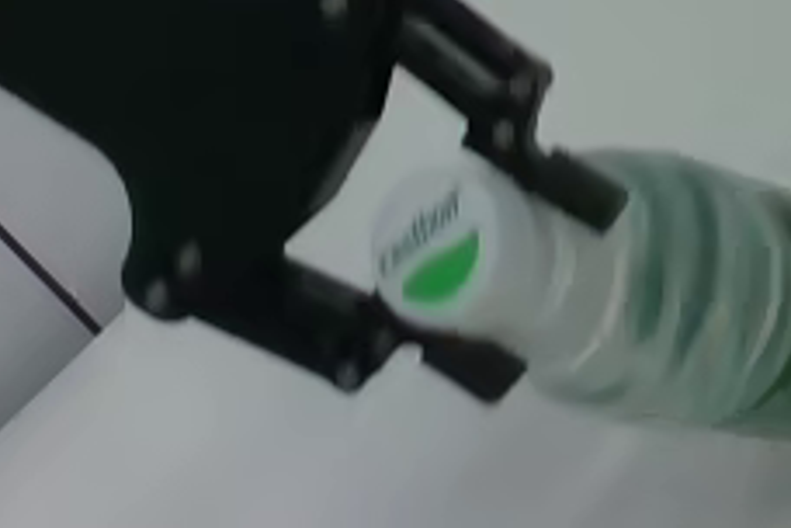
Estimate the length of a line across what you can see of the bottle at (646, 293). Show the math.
True size ≈ 5.7 cm
Opposite edges: (629, 417), (666, 155)
Size in the image = √((666 − 629)² + (417 − 155)²) = 265 px
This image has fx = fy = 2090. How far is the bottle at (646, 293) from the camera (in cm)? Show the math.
Distance = focal length × true size / size in the image = 2090 × 5.7 / 265 = 45.0 cm
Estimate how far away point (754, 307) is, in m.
0.461
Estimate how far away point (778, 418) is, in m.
0.482
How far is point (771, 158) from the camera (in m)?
0.669
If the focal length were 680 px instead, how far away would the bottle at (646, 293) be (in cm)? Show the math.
Distance = focal length × true size / size in the image = 680 × 5.7 / 265 = 14.6 cm
